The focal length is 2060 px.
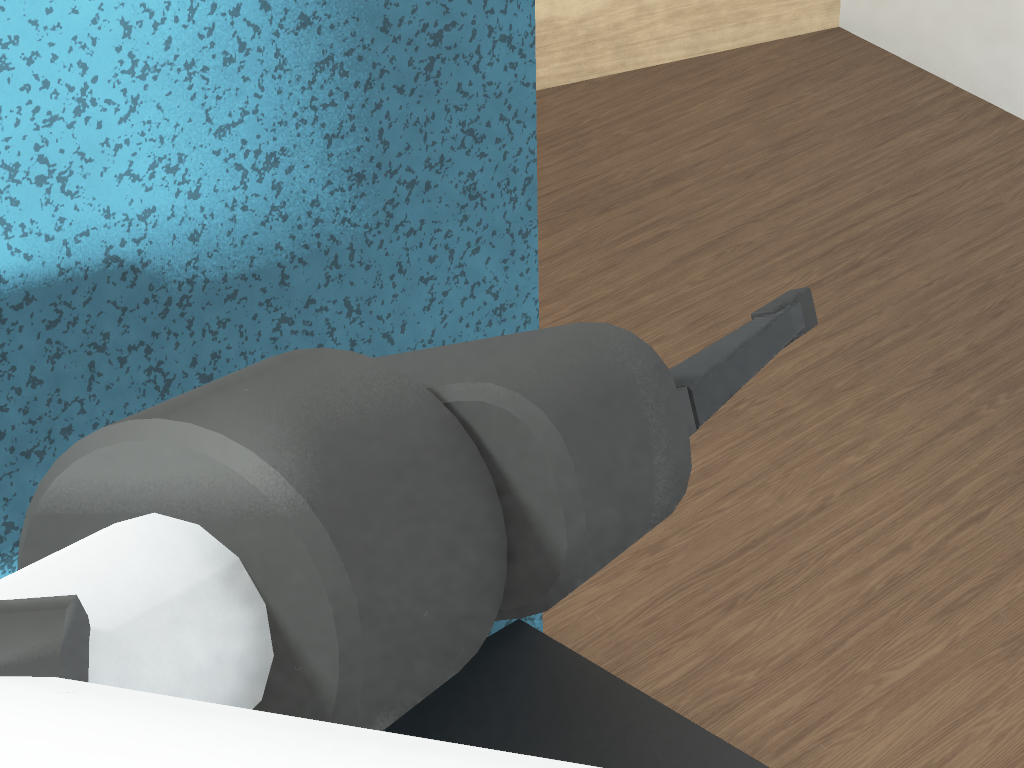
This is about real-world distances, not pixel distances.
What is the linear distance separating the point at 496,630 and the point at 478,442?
0.359 meters

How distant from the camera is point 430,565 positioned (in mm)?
357

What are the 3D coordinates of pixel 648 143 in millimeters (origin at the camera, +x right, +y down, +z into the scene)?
(225, -396, 3399)

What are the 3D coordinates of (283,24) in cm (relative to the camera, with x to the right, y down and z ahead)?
(-6.3, -9.9, 56.9)

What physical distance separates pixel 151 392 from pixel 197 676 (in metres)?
0.267

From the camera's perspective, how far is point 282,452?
342 millimetres

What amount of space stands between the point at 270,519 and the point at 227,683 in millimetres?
27

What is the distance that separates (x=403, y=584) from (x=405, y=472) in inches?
0.85

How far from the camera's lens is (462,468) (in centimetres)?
37.4

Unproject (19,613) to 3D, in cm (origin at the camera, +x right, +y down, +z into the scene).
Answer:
(-6.8, 3.2, 28.4)

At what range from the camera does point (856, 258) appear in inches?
118.67

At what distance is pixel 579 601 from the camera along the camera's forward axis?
228.2cm

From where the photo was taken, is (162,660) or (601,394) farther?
(601,394)

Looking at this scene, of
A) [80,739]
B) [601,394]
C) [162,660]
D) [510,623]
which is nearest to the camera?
[80,739]

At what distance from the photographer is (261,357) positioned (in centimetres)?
60.7

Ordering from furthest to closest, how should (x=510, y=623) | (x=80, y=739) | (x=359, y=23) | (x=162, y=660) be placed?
(x=510, y=623)
(x=359, y=23)
(x=162, y=660)
(x=80, y=739)

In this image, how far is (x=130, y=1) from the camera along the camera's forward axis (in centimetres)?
53.0

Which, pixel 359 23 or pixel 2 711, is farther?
pixel 359 23

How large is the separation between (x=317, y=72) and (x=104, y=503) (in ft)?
0.845

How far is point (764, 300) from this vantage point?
290.3cm

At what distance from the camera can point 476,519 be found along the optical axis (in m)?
0.373

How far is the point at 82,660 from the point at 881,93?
11.133ft
